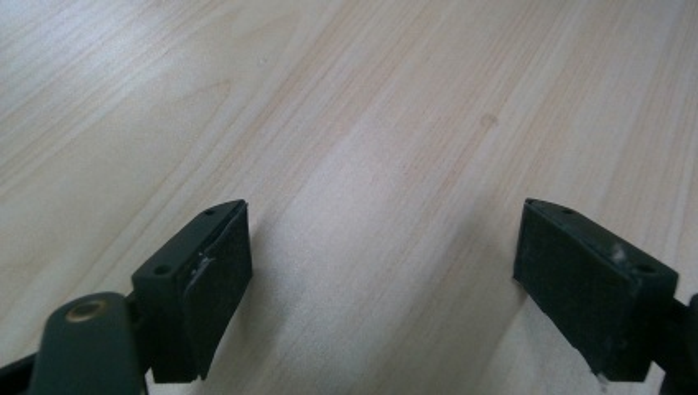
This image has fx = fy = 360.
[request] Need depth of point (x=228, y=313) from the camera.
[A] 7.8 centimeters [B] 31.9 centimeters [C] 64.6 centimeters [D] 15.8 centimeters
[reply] [A]
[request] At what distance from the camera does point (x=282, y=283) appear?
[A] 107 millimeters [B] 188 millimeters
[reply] [A]
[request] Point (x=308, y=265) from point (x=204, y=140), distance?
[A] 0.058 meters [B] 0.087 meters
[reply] [A]
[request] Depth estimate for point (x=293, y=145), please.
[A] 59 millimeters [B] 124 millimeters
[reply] [B]
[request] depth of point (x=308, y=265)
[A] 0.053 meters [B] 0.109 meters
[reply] [B]
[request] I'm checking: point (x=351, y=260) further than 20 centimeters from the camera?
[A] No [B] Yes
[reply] [A]
